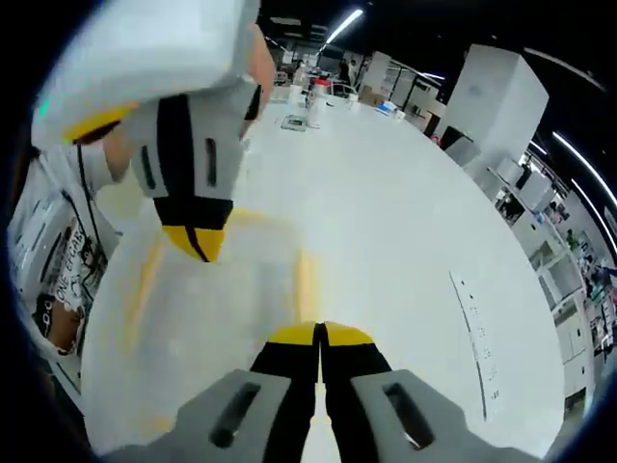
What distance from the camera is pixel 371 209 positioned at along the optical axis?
381 mm

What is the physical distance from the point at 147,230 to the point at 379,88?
6.09 metres

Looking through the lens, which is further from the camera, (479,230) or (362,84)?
(362,84)

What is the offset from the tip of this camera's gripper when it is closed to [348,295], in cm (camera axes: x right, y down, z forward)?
(2.3, 2.1, 11.7)

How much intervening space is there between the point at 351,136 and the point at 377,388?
735 mm

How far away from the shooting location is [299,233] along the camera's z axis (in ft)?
0.96

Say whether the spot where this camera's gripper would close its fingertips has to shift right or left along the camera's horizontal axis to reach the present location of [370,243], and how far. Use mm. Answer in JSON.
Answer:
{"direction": "right", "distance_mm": 68}

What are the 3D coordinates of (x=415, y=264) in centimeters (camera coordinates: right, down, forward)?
(15.9, 5.0, 31.2)

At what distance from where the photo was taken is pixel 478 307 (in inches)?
10.99

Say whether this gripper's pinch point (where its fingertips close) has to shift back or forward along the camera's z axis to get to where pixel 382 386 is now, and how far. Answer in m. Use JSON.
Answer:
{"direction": "back", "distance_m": 0.077}

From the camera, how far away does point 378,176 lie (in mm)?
493

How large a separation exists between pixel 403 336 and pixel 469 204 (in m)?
0.61

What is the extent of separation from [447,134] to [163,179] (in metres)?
3.02

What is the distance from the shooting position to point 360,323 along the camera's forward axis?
0.22 meters

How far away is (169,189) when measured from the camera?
0.09 m

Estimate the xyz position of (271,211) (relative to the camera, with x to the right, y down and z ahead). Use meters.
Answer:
(-0.077, -0.035, 0.310)

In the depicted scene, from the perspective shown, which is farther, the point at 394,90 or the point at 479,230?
the point at 394,90

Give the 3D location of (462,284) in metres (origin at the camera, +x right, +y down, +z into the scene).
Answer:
(0.266, 0.093, 0.309)

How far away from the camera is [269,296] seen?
218 millimetres

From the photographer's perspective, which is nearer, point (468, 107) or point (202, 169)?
point (202, 169)

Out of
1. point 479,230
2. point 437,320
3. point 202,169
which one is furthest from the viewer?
point 479,230

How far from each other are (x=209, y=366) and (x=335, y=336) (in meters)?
0.15

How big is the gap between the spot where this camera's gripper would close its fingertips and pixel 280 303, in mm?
108

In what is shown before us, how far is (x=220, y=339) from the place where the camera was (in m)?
0.17

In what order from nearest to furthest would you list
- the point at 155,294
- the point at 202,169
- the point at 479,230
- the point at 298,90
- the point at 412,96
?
1. the point at 202,169
2. the point at 155,294
3. the point at 479,230
4. the point at 298,90
5. the point at 412,96

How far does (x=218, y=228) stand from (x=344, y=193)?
314mm

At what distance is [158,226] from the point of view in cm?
23.2
